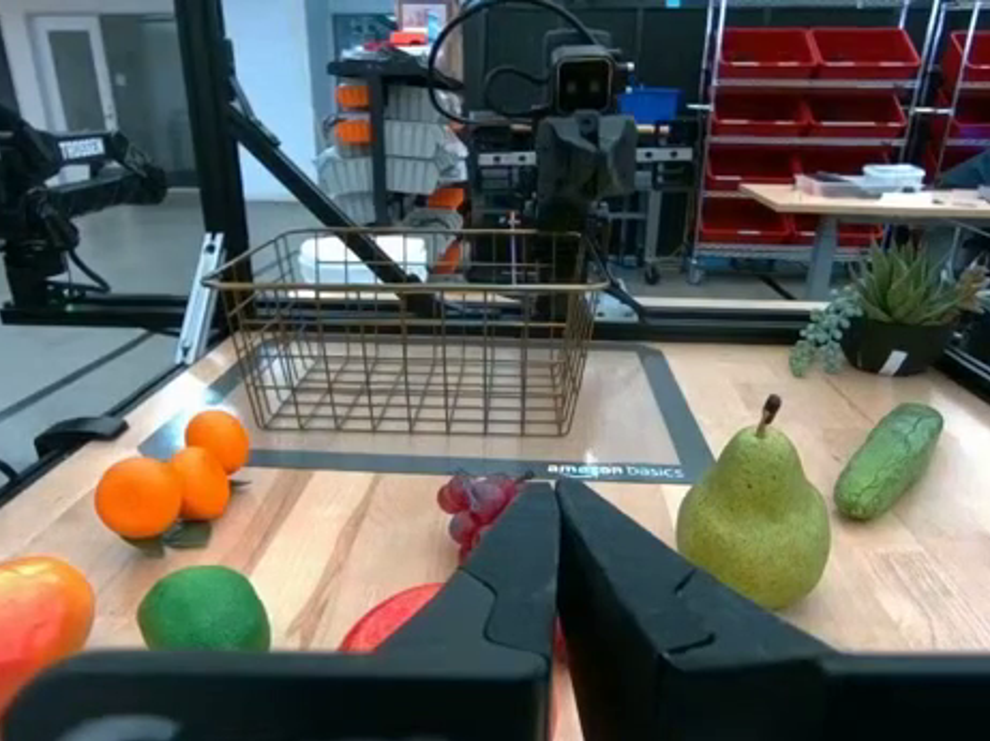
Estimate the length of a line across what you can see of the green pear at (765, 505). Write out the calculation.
Real size ≈ 6.7 cm
Edge pixels: (716, 465), (828, 555)
Size in the image = √((828 − 716)² + (555 − 465)²) = 144 px
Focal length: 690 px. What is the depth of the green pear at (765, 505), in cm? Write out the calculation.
Depth = focal length × real size / size in the image = 690 × 6.7 / 144 = 32.1 cm
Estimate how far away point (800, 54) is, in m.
3.90
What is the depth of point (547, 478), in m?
0.47
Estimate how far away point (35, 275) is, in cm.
76.9
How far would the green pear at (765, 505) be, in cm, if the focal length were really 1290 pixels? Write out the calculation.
Depth = focal length × real size / size in the image = 1290 × 6.7 / 144 = 60.0 cm
